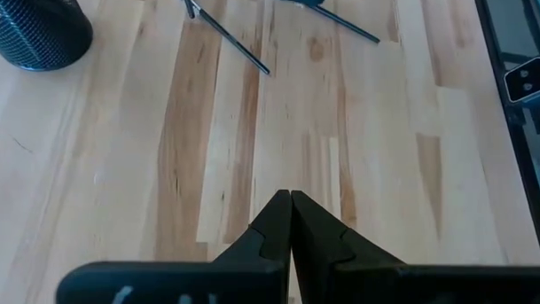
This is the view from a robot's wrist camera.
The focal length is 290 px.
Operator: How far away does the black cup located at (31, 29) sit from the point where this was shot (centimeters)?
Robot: 22.6cm.
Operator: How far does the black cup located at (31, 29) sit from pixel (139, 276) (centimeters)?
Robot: 28.3cm.
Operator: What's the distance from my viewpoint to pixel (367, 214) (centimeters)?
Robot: 27.8cm.
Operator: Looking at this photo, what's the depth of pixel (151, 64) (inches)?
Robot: 11.3in.
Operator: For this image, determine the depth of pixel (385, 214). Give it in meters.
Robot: 0.281m.
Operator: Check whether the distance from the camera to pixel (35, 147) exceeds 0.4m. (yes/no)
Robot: No.
